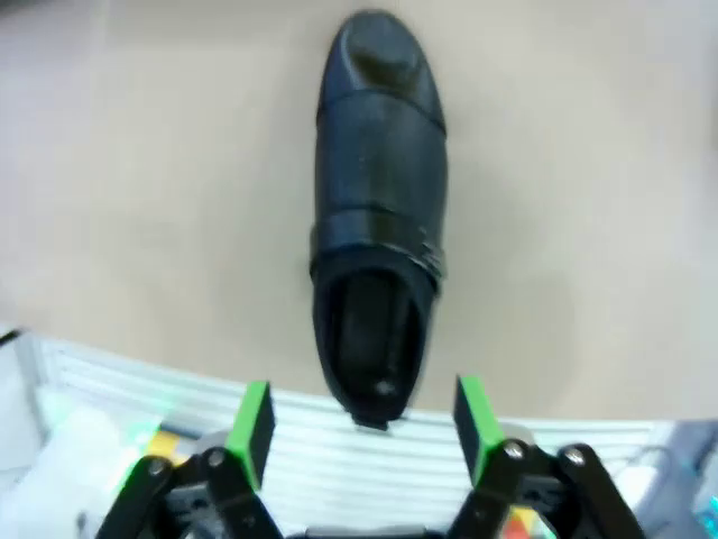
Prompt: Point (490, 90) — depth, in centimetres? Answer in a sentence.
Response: The picture puts point (490, 90) at a depth of 26.7 cm.

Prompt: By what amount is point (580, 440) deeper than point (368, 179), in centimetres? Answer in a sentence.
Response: Seen from the camera, point (580, 440) lies further off than point (368, 179) by about 29.2 cm.

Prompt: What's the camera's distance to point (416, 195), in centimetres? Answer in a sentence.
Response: The range from the camera to point (416, 195) is 23.1 cm.

